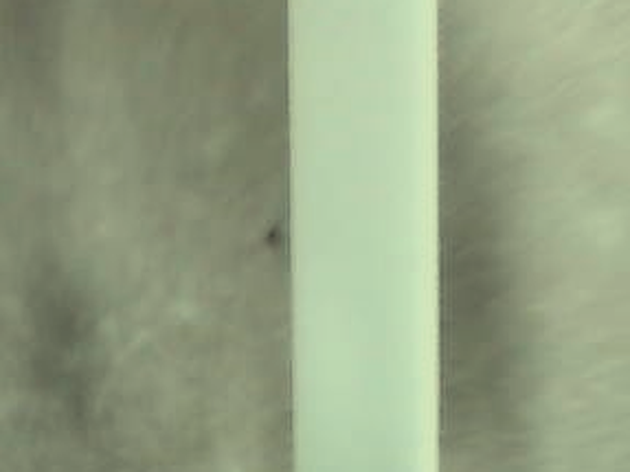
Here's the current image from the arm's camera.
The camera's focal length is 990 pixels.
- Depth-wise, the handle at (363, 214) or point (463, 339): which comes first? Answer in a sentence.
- The handle at (363, 214) is closer.
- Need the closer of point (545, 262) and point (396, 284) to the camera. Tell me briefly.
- Point (396, 284), I think.
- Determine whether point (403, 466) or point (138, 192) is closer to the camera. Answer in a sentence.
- That's point (403, 466).
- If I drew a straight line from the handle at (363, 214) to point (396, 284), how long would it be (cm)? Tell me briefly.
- 0.9 cm
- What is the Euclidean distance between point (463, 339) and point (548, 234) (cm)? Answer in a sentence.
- It comes to 2.7 cm.
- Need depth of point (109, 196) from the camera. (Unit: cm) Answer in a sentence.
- I'd say 18.8 cm.
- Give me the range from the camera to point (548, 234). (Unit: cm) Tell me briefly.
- Estimated at 19.4 cm.
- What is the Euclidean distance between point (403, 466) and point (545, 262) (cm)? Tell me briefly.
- Roughly 8.8 cm.
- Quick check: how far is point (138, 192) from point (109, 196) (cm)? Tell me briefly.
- approx 0.6 cm
